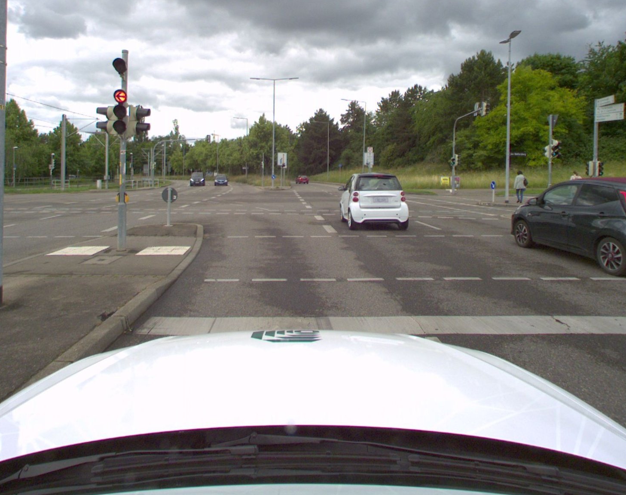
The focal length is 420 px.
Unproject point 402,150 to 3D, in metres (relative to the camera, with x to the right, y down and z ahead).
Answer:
(14.82, -16.19, 69.70)

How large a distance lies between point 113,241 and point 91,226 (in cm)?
367

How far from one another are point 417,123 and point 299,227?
2220 inches

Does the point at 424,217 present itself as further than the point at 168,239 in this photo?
Yes

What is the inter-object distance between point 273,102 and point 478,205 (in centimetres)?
2656

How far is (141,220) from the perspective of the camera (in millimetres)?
13334

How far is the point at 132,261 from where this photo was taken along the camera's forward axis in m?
7.13

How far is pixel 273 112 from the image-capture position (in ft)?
134

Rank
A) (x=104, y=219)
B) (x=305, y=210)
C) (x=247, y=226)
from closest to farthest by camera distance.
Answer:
(x=247, y=226)
(x=104, y=219)
(x=305, y=210)

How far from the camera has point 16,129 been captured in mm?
55522

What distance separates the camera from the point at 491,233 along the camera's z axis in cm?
1084

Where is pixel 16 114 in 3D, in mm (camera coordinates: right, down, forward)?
(-44489, -19239, 56672)

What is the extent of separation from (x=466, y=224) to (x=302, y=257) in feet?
22.8

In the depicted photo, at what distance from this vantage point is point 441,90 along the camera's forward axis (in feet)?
214

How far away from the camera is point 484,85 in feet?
171

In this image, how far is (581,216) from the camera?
7.21m

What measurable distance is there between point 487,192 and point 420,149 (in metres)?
35.1

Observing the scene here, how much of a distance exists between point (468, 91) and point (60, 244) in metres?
51.9

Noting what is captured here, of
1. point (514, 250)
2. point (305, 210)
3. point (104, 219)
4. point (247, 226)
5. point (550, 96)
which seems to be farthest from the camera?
point (550, 96)

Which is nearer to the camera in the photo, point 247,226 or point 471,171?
point 247,226

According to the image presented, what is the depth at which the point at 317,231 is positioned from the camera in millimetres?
11050

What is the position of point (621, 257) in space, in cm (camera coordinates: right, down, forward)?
(444, 9, 655)

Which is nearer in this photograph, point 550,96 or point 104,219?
point 104,219
